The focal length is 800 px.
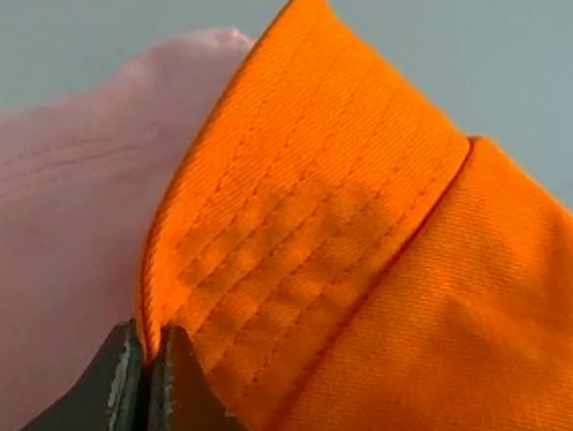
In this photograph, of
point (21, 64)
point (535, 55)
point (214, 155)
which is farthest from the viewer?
point (535, 55)

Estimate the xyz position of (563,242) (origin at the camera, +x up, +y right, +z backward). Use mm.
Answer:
(-6, 60, -183)

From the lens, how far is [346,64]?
17.4 cm

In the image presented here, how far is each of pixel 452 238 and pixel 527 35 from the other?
0.575 meters

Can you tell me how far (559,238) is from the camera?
18.3 centimetres

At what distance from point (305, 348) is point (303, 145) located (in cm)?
4.1

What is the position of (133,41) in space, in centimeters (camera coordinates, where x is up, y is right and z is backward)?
(12.6, -11.2, -57.6)

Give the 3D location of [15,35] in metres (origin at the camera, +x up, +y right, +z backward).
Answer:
(0.124, -0.187, -0.536)

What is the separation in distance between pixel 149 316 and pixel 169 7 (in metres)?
0.454

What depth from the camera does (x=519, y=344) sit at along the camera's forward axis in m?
0.170

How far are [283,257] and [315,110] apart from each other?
0.102 feet

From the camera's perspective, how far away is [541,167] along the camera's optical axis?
0.938 m

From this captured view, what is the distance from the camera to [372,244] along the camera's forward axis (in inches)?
6.70

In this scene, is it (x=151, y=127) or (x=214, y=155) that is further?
(x=151, y=127)

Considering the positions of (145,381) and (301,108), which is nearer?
(145,381)

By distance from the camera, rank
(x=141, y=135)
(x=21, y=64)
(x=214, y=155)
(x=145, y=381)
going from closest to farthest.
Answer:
1. (x=145, y=381)
2. (x=214, y=155)
3. (x=141, y=135)
4. (x=21, y=64)

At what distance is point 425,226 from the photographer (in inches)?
6.84

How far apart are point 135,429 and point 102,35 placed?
50.7 cm

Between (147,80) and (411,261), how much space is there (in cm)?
7.3

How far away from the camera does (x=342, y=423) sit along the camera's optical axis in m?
0.161

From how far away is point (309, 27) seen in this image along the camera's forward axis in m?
0.172

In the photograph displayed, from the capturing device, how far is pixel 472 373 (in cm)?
16.7
